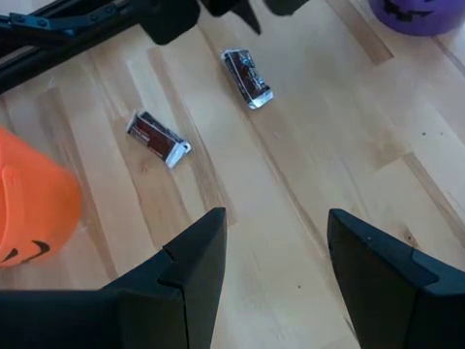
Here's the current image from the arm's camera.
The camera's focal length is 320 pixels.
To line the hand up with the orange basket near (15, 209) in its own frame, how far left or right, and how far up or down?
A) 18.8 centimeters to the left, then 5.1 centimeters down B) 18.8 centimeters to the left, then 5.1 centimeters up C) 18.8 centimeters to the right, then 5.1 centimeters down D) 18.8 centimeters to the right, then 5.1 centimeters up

A)

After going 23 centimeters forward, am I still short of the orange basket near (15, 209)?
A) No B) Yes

A)

